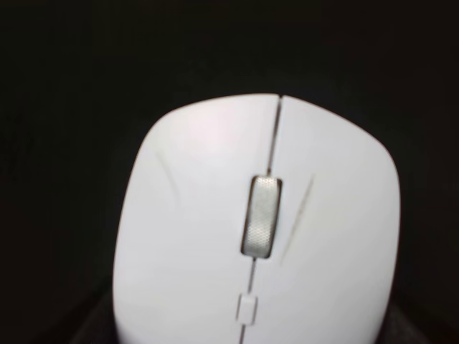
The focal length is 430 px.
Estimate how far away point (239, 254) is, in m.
0.081
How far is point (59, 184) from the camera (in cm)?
12.4
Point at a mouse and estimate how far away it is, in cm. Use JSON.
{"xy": [257, 238], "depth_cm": 8.1}
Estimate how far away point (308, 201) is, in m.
0.082
